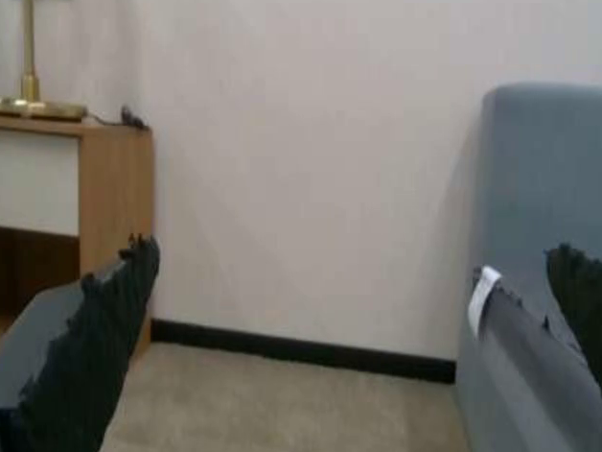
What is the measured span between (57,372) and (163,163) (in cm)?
123.5

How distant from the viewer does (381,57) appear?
1.17 metres

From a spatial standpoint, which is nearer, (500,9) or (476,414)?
(476,414)

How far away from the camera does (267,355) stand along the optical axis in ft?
4.16

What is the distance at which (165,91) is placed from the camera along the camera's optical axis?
1244 mm

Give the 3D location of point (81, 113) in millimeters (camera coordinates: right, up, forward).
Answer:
(-501, 192, 1090)

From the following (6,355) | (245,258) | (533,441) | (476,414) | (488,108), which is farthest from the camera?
(245,258)

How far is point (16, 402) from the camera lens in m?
0.07

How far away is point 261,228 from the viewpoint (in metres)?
1.24

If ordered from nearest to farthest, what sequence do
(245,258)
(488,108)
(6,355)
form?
(6,355) → (488,108) → (245,258)

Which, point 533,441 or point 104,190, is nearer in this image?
point 533,441

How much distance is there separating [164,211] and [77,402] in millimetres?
1234

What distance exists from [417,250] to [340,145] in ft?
0.93

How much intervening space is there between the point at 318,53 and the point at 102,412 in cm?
115.7

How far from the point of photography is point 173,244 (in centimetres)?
127.3

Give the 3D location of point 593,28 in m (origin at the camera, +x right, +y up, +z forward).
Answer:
(0.687, 0.347, 1.096)

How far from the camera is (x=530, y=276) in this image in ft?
2.68

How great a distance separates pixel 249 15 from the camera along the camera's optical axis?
47.34 inches

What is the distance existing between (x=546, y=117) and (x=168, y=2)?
3.046 ft

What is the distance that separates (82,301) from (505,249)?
40.52 inches

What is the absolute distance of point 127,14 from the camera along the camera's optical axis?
1240mm

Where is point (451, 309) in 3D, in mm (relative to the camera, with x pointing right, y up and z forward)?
(390, -163, 1203)
